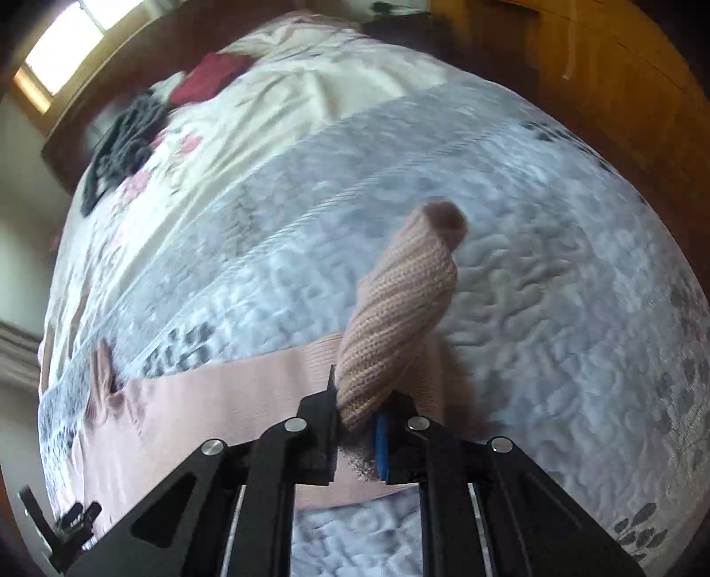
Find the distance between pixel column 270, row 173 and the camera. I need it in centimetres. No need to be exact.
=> About 31 cm from the camera.
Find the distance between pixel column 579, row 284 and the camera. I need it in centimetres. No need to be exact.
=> About 15 cm from the camera.
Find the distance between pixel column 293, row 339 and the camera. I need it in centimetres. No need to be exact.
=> About 21 cm from the camera.
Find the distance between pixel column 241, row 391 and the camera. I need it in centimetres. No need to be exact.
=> About 21 cm from the camera.
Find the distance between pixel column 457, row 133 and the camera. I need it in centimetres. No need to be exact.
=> About 24 cm from the camera.
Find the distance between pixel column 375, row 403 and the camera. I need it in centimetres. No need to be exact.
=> About 8 cm from the camera.
